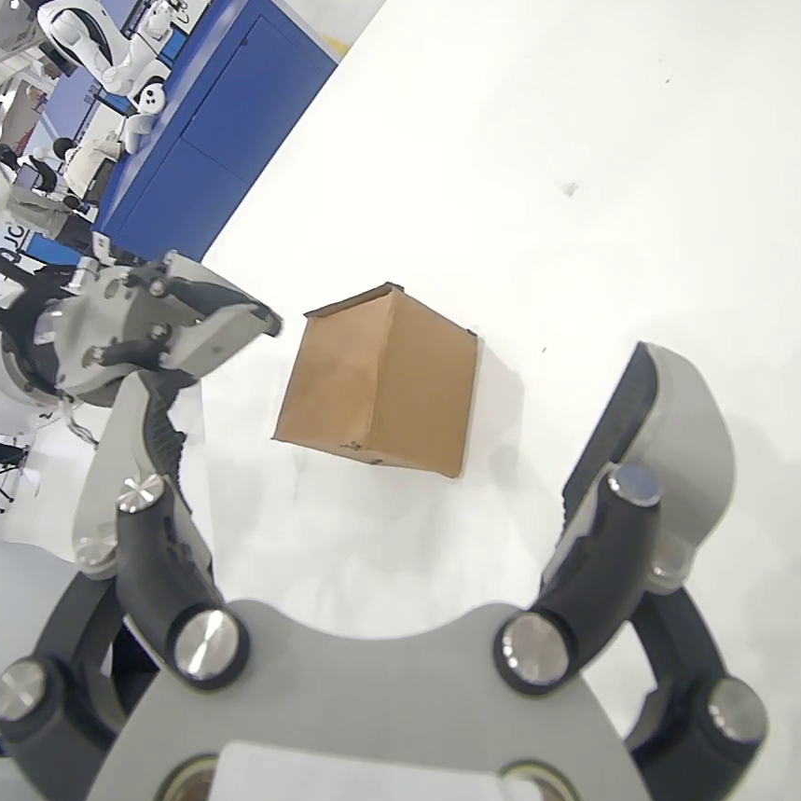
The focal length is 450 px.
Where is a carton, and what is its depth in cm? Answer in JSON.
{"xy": [375, 401], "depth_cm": 21.6}
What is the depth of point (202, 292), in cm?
20.6
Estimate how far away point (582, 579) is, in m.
0.064
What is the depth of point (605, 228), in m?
0.245
